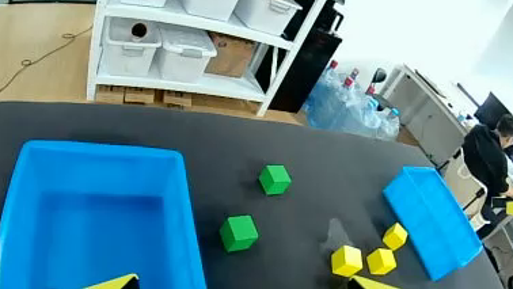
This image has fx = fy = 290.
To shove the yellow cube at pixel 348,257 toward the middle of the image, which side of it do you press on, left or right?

right

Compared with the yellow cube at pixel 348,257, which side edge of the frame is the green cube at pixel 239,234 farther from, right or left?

right

